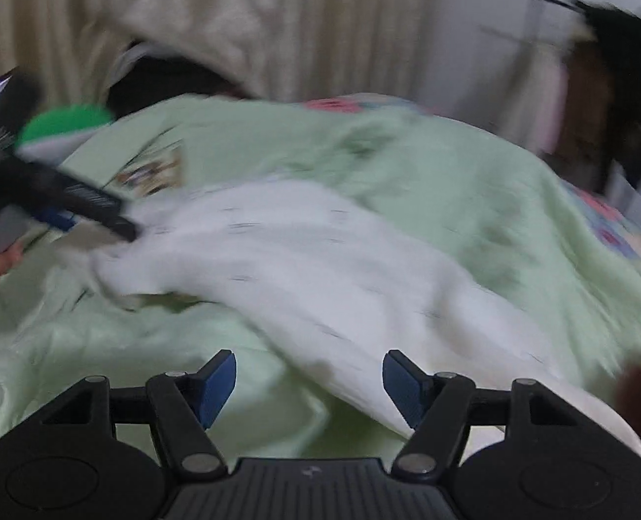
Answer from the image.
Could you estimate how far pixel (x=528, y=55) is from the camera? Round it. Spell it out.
one hundred three centimetres

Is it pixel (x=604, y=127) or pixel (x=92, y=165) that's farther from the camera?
pixel (x=604, y=127)

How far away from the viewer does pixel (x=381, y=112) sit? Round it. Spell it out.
sixty-three centimetres

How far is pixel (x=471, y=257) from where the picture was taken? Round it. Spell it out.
forty-seven centimetres

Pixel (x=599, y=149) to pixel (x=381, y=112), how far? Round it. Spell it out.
eighty-four centimetres

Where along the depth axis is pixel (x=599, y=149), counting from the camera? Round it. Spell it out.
ninety centimetres

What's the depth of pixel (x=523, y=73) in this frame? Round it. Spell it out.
one hundred five centimetres

